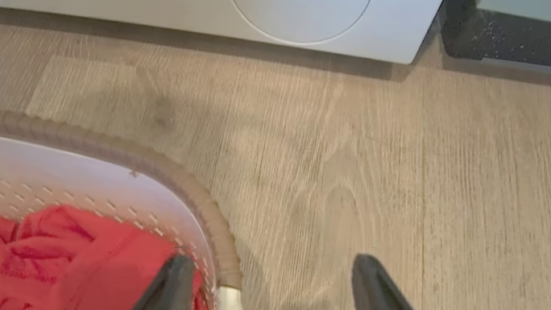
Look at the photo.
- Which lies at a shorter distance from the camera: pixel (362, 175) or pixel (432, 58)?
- Pixel (362, 175)
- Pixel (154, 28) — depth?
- Roughly 41.6 cm
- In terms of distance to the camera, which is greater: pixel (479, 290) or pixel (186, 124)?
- Pixel (186, 124)
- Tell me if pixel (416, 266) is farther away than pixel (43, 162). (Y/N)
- Y
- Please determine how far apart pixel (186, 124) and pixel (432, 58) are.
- Roughly 25.7 cm
